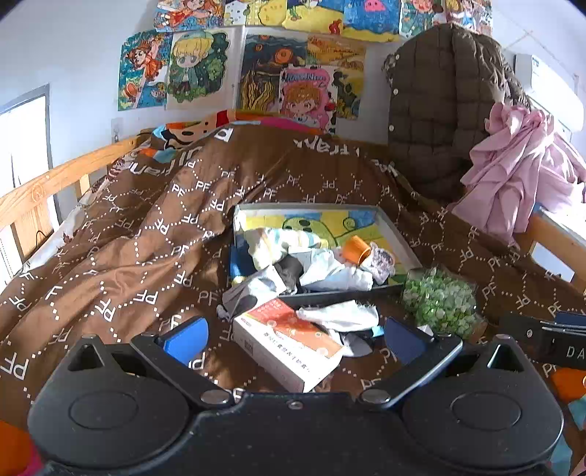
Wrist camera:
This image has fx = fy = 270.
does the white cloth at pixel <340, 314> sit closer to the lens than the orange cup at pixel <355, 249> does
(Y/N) Y
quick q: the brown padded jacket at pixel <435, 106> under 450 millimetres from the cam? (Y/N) N
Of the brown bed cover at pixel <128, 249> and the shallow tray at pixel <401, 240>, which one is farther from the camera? The shallow tray sits farther back.
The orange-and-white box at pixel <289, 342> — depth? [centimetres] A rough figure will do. Around 33 centimetres.
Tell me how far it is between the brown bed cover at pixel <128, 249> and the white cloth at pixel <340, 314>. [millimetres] Roughly 327 millimetres.
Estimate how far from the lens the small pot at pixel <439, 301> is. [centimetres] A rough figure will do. 40 centimetres or so.
